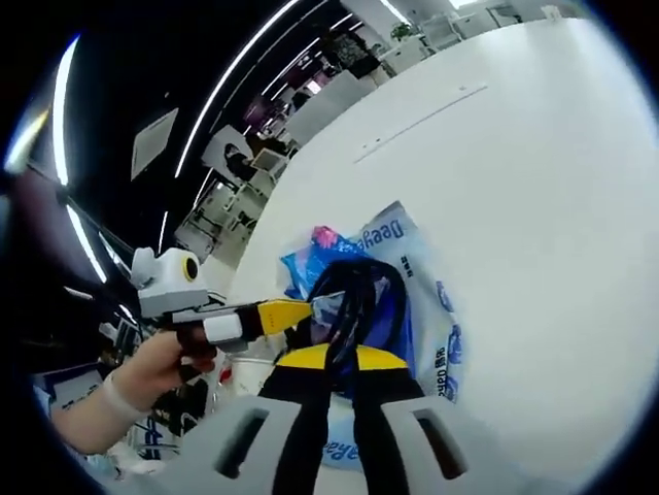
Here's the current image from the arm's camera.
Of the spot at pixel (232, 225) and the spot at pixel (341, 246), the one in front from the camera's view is the spot at pixel (341, 246).
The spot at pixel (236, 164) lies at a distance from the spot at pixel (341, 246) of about 129.1 in.
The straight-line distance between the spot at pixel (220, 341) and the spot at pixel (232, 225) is 193.5 in.
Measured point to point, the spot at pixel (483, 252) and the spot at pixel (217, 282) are 80.0 in apart.
